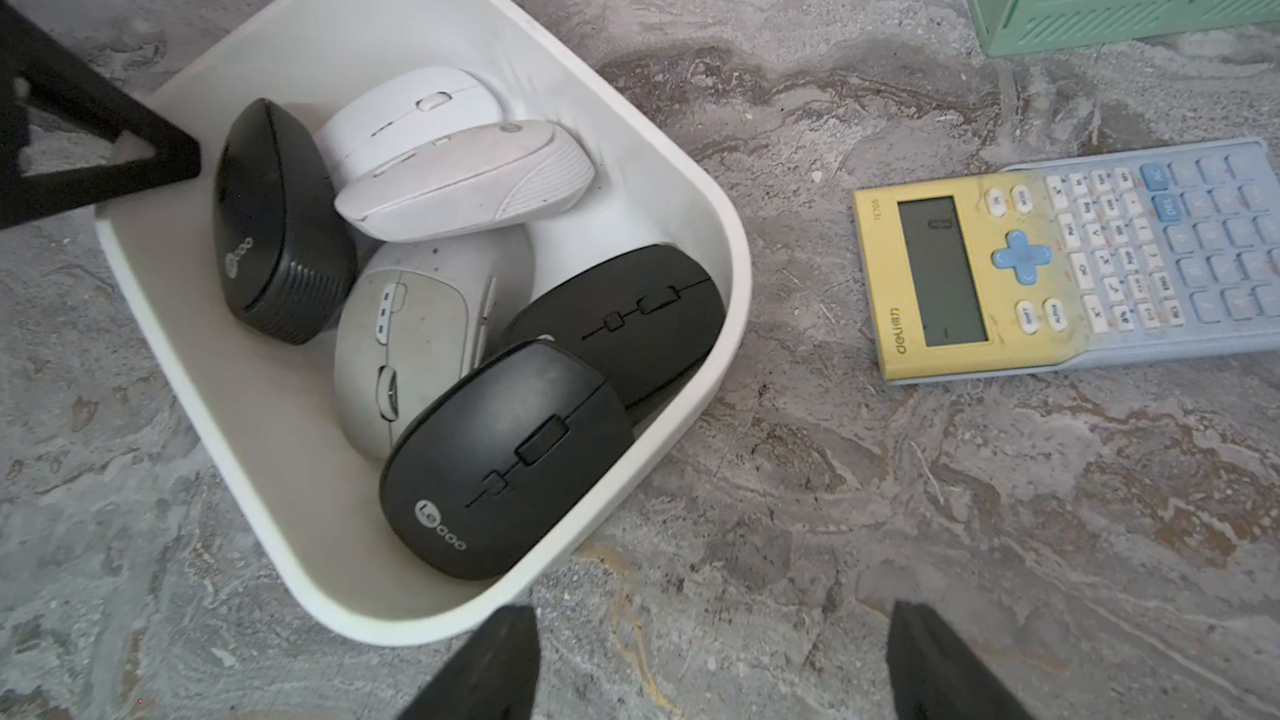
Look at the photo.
depth check: the storage box at (x=393, y=9) vs the black mouse at (x=497, y=459), which is farther The storage box.
How long is the white mouse at (x=497, y=175), as best you can tell? [mm] 96mm.
Could a parallel gripper set to 50mm close around the white mouse at (x=497, y=175)? Yes or no? Yes.
Give an estimate of the distance between the storage box at (x=393, y=9) and the white mouse at (x=497, y=175). [mm] 98mm.
distance camera the white mouse at (x=497, y=175)
[mm] 220mm.
